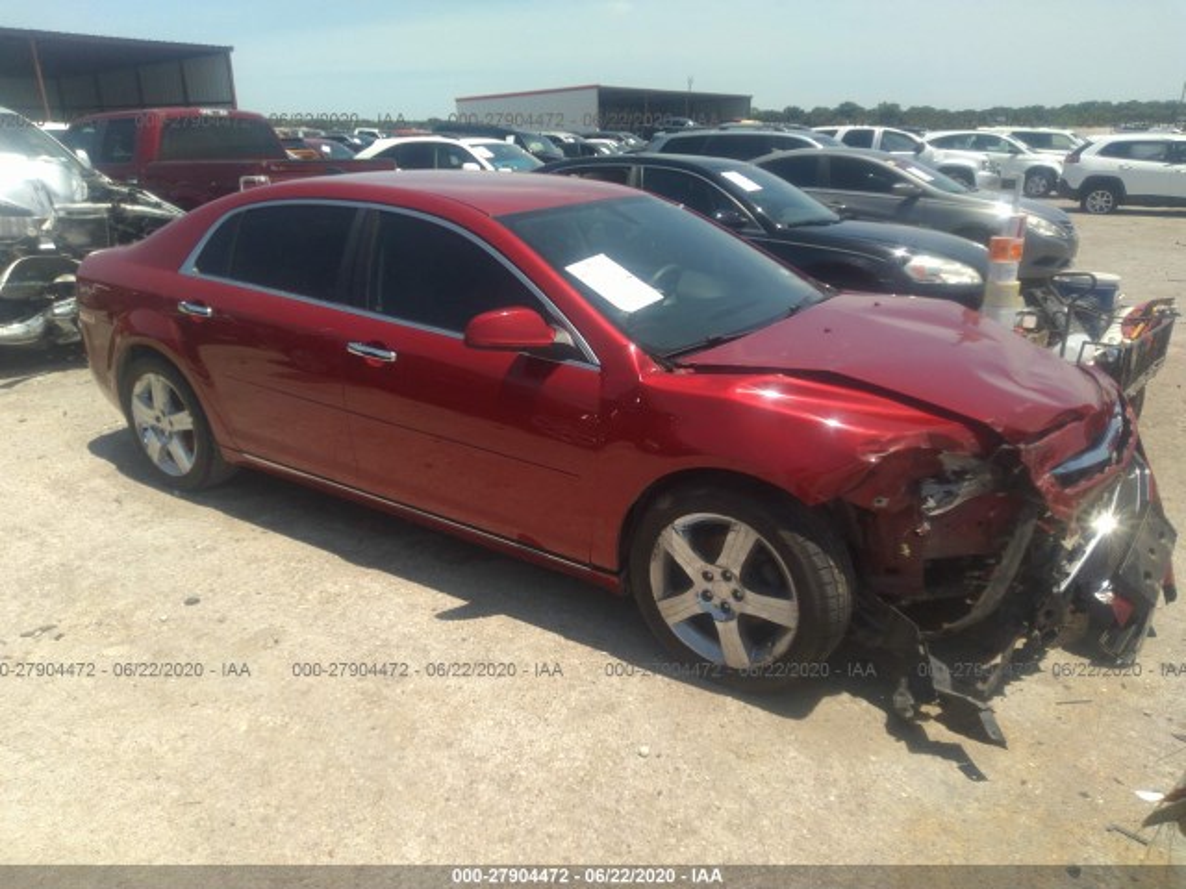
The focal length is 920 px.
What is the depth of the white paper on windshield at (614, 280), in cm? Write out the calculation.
Opposite edges: (565, 268), (663, 297)
True span ≈ 36.7 cm
Span in the image = √((663 - 565)² + (297 - 268)²) = 102 px
Distance = focal length × true span / span in the image = 920 × 36.7 / 102 = 331.0 cm
